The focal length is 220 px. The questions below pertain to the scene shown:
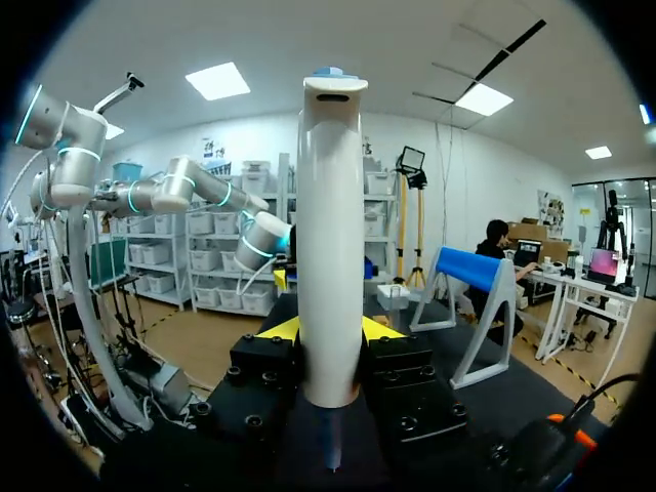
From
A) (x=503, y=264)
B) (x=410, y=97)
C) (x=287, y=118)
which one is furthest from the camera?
(x=287, y=118)

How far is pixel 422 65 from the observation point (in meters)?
1.424

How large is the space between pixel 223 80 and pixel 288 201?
156.9 cm

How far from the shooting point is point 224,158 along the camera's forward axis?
8.428 ft

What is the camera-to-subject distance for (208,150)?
2.553 meters

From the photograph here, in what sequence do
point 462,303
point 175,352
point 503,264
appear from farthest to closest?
point 462,303 > point 175,352 > point 503,264

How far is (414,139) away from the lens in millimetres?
2589

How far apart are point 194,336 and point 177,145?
281.7 cm

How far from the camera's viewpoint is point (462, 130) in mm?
2599

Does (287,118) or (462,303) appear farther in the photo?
(287,118)

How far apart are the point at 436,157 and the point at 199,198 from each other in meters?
3.071

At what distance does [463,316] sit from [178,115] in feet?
15.355

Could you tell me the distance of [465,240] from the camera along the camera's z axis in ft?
8.849

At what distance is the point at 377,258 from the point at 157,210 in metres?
2.447

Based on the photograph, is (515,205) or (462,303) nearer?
(462,303)

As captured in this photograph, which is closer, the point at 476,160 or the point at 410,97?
the point at 410,97

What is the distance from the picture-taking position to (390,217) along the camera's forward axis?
2461 mm

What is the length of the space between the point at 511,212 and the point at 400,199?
7.949ft

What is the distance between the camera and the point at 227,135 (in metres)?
2.547

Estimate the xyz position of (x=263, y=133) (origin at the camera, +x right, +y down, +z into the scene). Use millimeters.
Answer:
(-919, -1433, 2559)

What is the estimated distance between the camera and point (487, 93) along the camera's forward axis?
5.009ft

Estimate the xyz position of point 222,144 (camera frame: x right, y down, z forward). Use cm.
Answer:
(-154.0, -135.8, 255.4)

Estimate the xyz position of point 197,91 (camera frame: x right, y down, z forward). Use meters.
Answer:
(-1.585, -1.745, 1.714)
